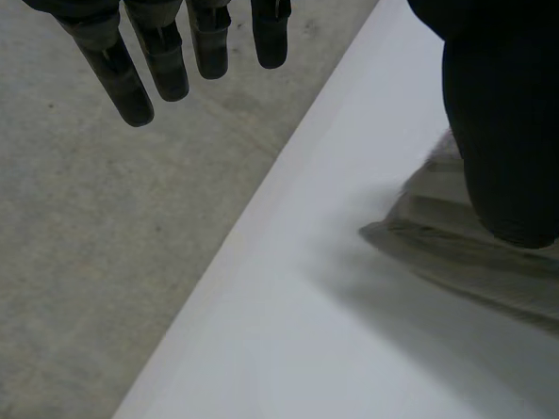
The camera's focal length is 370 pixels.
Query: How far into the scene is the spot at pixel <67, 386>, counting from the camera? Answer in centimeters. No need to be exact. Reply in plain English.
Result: Relative to the camera, the spot at pixel <67, 386> sits at a depth of 57 cm.
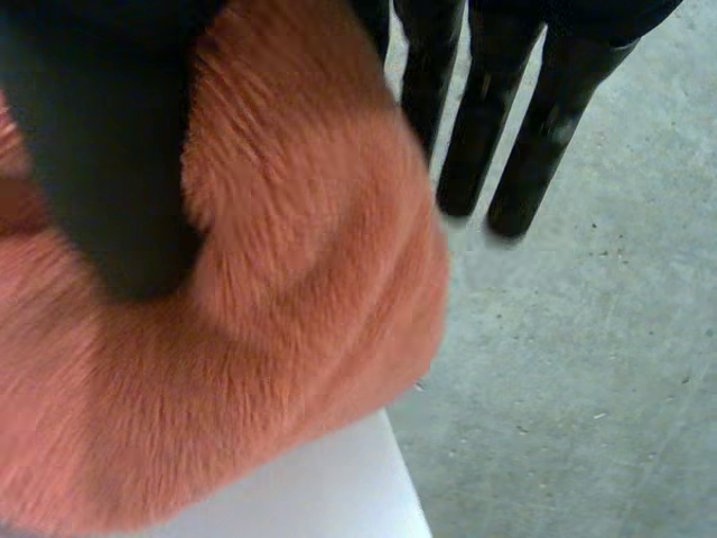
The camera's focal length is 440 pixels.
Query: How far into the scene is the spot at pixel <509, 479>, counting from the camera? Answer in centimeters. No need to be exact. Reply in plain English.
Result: Relative to the camera, the spot at pixel <509, 479> sits at a depth of 61 cm.
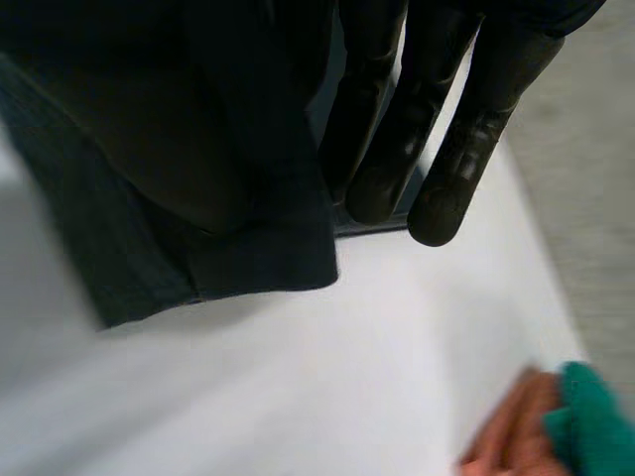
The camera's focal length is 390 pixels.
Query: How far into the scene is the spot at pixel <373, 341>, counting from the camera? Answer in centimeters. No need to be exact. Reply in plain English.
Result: Relative to the camera, the spot at pixel <373, 341> sits at a depth of 28 cm.
